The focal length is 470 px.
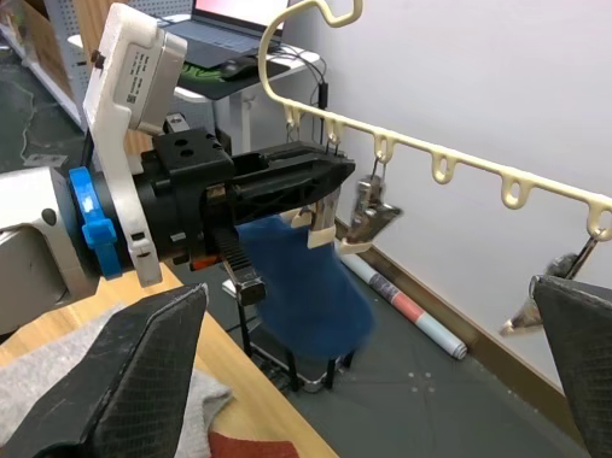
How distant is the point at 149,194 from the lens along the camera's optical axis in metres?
0.212

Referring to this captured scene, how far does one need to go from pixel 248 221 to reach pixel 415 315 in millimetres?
1139

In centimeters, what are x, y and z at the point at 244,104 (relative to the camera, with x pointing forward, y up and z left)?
(111.0, 28.8, 14.1)

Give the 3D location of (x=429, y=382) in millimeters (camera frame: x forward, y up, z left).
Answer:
(1183, -397, -318)

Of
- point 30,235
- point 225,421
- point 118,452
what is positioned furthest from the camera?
point 225,421

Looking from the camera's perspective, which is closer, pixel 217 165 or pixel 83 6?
pixel 217 165

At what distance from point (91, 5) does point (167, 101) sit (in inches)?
12.29

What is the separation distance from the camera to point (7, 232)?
0.182m

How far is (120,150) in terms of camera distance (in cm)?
20.0

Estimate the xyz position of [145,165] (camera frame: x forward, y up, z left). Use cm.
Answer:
(22.3, 2.9, 7.4)

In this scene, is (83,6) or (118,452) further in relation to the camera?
(83,6)

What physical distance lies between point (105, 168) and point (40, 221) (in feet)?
0.107

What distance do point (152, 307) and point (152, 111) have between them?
0.463ft

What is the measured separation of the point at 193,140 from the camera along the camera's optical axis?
9.10 inches

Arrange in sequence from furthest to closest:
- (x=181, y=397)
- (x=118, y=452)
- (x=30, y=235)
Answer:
(x=30, y=235)
(x=181, y=397)
(x=118, y=452)

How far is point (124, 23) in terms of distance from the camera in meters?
0.183

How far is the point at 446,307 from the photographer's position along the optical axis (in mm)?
1261

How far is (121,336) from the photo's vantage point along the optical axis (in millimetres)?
76

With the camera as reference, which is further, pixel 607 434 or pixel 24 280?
pixel 24 280

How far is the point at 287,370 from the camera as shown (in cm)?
110.5

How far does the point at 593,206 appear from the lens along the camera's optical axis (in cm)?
17.8

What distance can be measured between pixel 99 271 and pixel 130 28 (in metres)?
0.107
